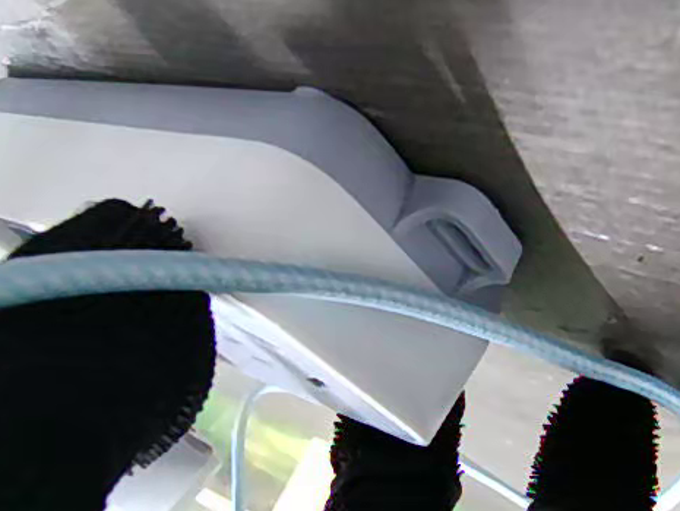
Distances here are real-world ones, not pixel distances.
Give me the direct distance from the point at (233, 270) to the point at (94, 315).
0.6 inches
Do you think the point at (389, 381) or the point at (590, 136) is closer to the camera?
the point at (590, 136)
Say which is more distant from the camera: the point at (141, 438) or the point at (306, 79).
the point at (306, 79)
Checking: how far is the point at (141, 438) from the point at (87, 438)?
0.3 inches
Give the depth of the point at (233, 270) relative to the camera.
3.5 inches
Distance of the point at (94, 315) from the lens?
3.2 inches
